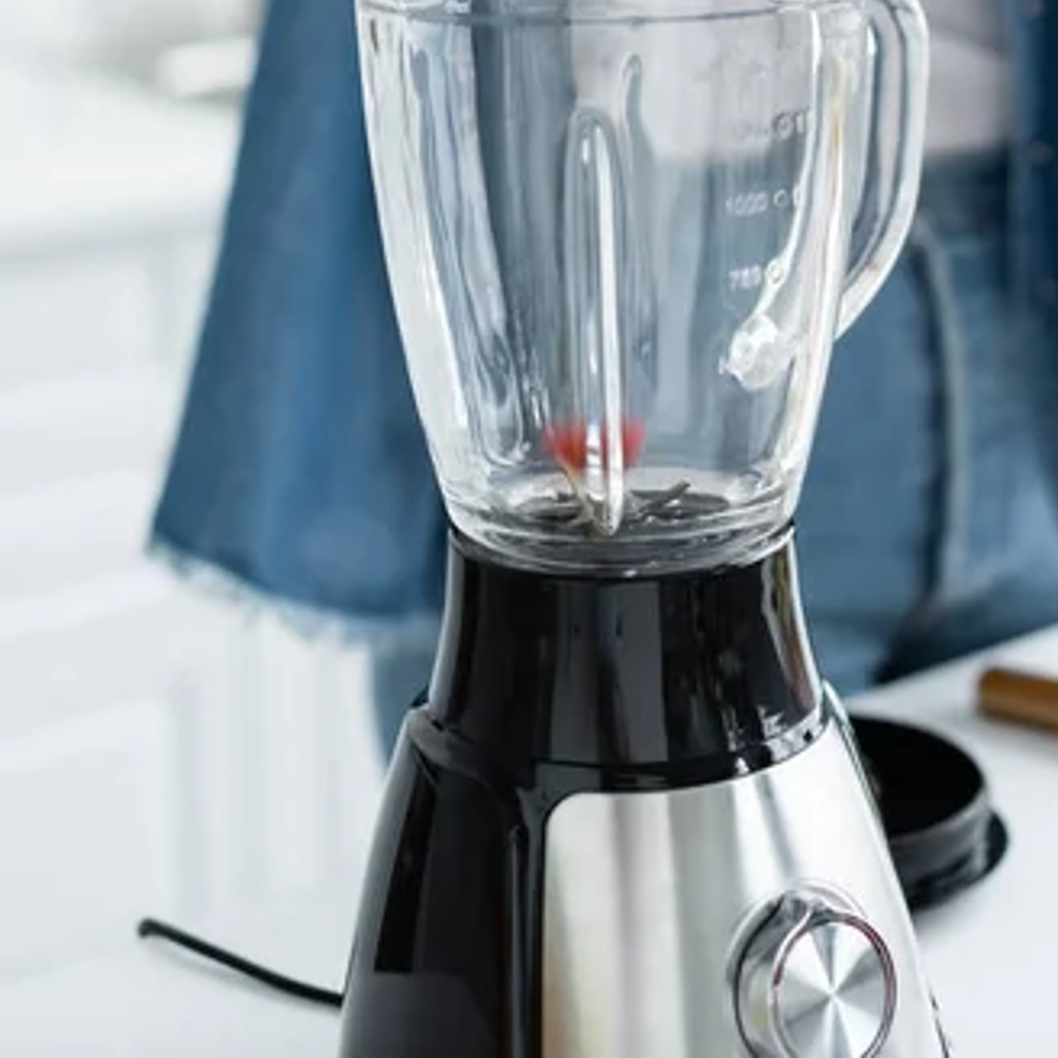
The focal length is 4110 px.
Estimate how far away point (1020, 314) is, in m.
1.863
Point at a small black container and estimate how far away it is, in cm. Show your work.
Location: (930, 811)
Edges: (875, 717), (969, 888)
Size in the image = sqrt((969 - 875)^2 + (888 - 717)^2) = 195 px
True size: about 6.9 cm
Distance from the camera = focal length * true size / size in the image = 4110 * 6.9 / 195 = 145.4 cm
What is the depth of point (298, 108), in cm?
183.4
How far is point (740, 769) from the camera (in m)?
1.223
